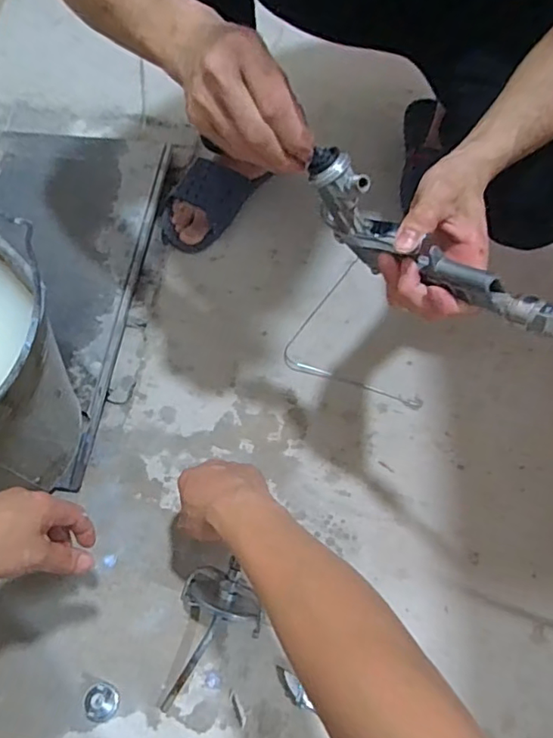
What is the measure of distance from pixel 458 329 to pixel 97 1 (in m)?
0.595

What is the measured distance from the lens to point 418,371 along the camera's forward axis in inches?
31.81

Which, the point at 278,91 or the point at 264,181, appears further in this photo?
the point at 264,181

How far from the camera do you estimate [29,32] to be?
1194mm

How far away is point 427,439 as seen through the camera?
0.751m

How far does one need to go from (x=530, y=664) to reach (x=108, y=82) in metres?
1.160

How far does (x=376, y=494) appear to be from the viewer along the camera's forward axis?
28.13 inches

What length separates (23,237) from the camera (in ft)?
1.773

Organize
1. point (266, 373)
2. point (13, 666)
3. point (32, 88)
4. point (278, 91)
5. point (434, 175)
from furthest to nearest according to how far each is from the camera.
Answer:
1. point (32, 88)
2. point (266, 373)
3. point (13, 666)
4. point (434, 175)
5. point (278, 91)

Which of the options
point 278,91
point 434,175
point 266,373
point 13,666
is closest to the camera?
point 278,91

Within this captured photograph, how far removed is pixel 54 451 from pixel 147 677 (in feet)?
0.925

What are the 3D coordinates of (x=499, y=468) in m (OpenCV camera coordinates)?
(0.286, 0.130, 0.732)

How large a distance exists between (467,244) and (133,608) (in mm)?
525

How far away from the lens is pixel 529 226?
2.089 feet

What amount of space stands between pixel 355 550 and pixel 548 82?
1.654 ft

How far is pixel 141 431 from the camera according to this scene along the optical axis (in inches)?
29.81

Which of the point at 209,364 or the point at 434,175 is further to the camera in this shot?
the point at 209,364

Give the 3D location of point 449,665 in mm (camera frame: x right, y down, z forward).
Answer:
(191, 328, 603)

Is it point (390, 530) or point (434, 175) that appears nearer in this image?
point (434, 175)

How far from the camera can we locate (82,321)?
81.2 centimetres

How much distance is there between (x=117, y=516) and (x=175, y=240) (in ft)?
1.503

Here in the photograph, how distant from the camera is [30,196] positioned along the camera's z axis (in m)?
0.925

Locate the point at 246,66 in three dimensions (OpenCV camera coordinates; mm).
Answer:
(-22, -205, 408)
